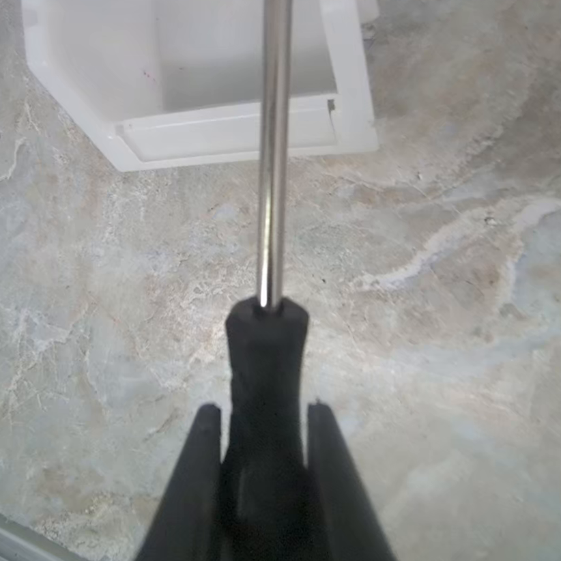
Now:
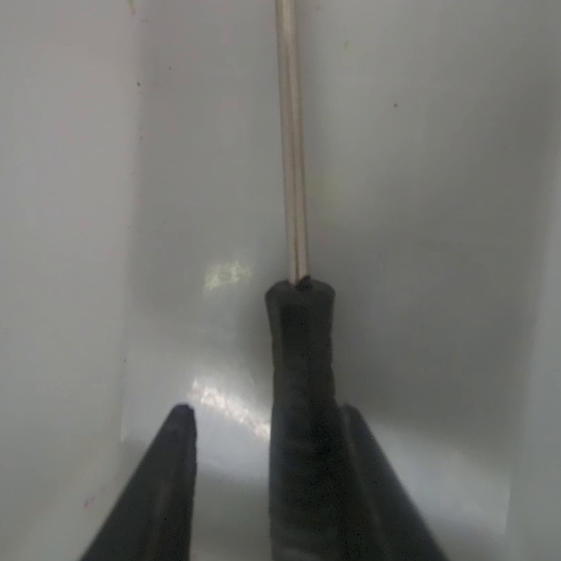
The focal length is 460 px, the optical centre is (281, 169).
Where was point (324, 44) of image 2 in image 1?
out of view
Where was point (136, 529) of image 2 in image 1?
on the gripper
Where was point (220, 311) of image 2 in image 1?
out of view
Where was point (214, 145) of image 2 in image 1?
out of view
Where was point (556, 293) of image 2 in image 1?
out of view
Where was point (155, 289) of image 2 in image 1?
out of view
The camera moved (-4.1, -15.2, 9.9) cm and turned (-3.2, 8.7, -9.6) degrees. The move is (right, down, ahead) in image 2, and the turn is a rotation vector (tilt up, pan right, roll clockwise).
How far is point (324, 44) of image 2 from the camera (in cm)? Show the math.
Same point in image 1: out of view, so can't triangulate
Depth by eye: about 10.8 cm
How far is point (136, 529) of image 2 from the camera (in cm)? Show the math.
Same point in image 1: it moves with the camera, so can't triangulate
Depth by eye: about 6.3 cm
